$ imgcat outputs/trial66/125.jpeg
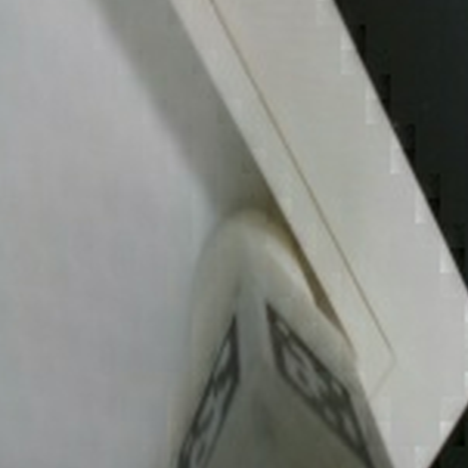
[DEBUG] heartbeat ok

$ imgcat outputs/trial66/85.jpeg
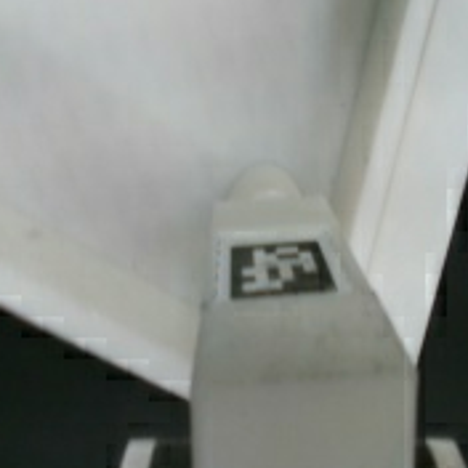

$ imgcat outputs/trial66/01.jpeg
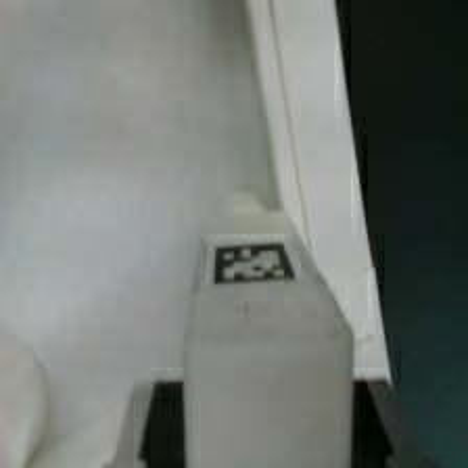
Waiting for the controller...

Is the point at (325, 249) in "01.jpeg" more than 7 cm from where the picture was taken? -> yes
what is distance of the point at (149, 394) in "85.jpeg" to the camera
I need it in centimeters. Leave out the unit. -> 15.5
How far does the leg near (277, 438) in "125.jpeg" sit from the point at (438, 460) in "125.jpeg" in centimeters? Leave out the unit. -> 12.7
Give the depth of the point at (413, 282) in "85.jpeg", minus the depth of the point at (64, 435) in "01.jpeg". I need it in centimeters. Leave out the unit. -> -3.8
